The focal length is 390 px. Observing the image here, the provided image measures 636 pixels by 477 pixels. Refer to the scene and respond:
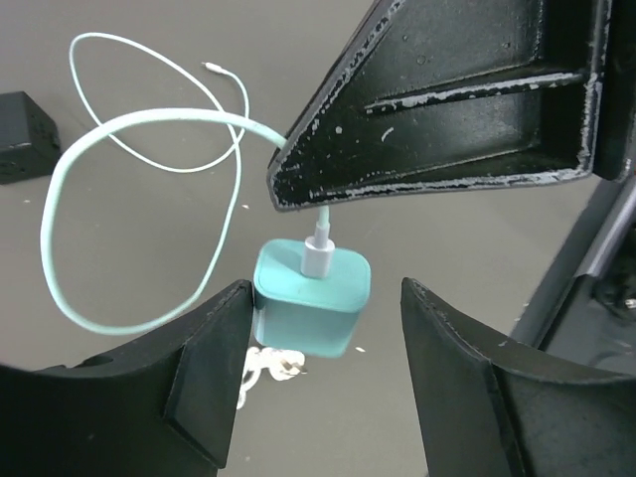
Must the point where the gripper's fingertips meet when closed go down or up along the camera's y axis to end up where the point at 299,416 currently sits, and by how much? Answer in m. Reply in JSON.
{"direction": "down", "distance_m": 0.147}

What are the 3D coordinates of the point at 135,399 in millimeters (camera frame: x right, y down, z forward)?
(-30, 26, 61)

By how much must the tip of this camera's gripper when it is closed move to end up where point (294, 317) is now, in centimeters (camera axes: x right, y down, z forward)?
(-1.1, 0.9, -1.1)

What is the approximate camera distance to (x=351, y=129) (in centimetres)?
10.0

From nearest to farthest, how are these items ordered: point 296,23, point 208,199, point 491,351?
point 491,351 < point 208,199 < point 296,23

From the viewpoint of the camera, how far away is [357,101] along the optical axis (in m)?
0.097

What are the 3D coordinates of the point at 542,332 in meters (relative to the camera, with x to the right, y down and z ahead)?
(0.238, 0.101, 0.418)

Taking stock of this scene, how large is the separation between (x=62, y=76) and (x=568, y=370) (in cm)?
52.5

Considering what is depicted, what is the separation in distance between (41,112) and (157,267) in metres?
0.189

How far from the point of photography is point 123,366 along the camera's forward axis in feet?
0.231

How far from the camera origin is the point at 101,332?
0.357 metres

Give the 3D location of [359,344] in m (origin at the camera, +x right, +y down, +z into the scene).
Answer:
(0.036, 0.104, 0.386)

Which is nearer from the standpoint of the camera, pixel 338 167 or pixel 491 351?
pixel 491 351

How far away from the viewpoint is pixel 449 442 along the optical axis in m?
0.091

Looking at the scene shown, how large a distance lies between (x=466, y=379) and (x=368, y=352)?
31.7cm

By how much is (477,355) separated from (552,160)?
52 mm

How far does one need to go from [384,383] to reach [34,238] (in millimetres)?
369

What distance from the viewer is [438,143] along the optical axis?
101 millimetres

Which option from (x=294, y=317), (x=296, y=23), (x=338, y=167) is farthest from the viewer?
(x=296, y=23)

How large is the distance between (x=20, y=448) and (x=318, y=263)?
0.095 m

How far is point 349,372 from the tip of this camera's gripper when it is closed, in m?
0.255

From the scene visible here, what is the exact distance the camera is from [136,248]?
38.3 centimetres

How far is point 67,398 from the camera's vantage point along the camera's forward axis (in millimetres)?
47

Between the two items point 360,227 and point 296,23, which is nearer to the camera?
point 360,227

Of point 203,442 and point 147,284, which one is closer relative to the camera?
point 203,442

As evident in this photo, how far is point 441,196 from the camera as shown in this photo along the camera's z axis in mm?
439

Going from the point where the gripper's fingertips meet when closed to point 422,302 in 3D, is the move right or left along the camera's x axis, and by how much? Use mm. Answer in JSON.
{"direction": "right", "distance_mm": 29}
